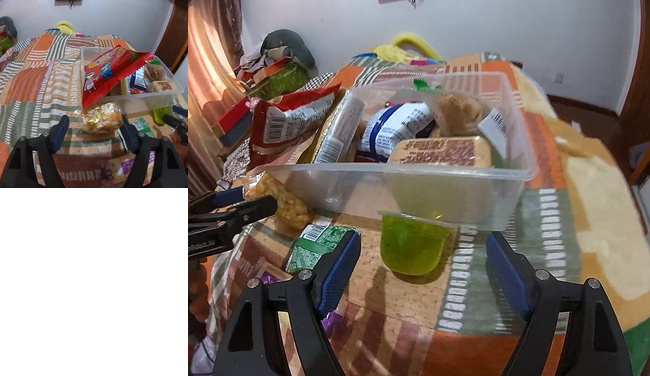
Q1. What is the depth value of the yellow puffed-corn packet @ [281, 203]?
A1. 6.1 inches.

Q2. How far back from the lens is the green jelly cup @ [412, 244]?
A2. 4.7 inches.

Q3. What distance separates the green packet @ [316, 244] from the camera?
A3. 5.5 inches.

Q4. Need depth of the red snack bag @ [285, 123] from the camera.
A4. 5.4 inches.

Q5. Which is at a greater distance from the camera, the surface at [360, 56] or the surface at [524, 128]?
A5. The surface at [360, 56].

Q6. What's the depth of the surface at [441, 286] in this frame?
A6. 5.0 inches.

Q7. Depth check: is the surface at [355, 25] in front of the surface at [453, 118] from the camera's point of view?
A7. Nope.

